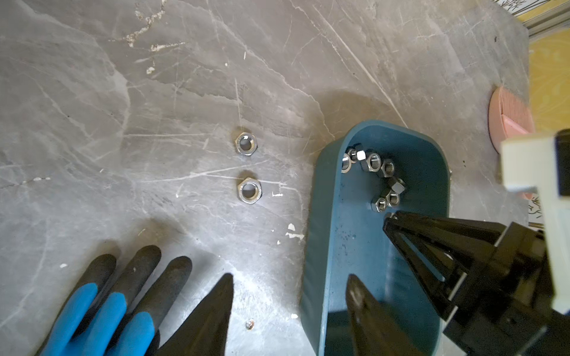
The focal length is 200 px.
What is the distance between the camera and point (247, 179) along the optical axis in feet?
0.661

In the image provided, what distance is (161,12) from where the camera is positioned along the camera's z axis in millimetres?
184

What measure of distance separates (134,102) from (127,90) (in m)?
0.011

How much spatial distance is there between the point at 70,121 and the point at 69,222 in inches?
2.98

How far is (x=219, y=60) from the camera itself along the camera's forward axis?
20.4 cm

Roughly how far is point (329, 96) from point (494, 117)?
0.372 meters

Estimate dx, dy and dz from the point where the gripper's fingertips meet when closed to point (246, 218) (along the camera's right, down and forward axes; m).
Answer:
(-0.042, -0.005, 0.115)

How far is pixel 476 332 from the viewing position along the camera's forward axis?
130mm

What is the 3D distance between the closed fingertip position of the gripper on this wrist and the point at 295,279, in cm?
15.0

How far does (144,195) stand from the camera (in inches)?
6.95

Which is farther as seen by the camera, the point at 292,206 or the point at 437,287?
the point at 292,206

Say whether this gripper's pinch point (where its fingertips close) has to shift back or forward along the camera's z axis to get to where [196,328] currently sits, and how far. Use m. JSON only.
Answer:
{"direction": "back", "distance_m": 0.031}

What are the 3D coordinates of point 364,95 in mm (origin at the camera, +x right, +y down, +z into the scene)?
(108, -100, 276)

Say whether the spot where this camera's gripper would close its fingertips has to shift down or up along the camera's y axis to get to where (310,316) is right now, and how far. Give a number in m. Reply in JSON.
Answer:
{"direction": "down", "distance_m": 0.081}

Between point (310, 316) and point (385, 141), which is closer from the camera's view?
point (310, 316)

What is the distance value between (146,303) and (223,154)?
0.126 metres

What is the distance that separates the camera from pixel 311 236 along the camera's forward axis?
21.9 cm

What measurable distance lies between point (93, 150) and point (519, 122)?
68.4 centimetres

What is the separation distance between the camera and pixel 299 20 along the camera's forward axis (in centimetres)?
24.0

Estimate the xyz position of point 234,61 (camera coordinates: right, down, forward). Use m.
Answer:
(-0.055, -0.110, 0.209)

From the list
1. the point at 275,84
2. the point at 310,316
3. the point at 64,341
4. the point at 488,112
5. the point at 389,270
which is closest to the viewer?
the point at 64,341

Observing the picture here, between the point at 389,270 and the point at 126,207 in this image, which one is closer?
the point at 126,207

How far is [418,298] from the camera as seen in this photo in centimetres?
24.5

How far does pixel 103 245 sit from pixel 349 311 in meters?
0.196

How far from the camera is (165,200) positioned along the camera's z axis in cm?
18.3

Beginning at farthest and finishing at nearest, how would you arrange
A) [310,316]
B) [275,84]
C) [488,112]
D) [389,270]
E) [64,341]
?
[488,112]
[389,270]
[275,84]
[310,316]
[64,341]

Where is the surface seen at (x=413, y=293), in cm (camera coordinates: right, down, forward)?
(16.1, 14.3, 25.1)
